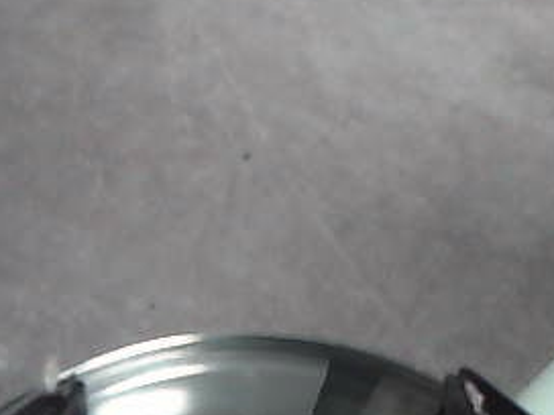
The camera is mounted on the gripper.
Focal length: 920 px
Camera distance of the point at (141, 141)?
Answer: 53.3 centimetres
nearer the camera? the point at (473, 131) or the point at (418, 283)
Answer: the point at (418, 283)
How far from the camera would you say the point at (58, 401) is?
Answer: 11.1 centimetres
From the viewpoint of this shot, is the point at (29, 41) under 30 centimetres away? (Y/N)
Answer: N
Quick one: depth of the point at (392, 332)?
Answer: 43.2 centimetres
Depth of the point at (229, 108) from the viewer?
Answer: 56.5 centimetres
Straight-line distance, the point at (392, 332) to the point at (58, 401)?
Answer: 33.3 centimetres
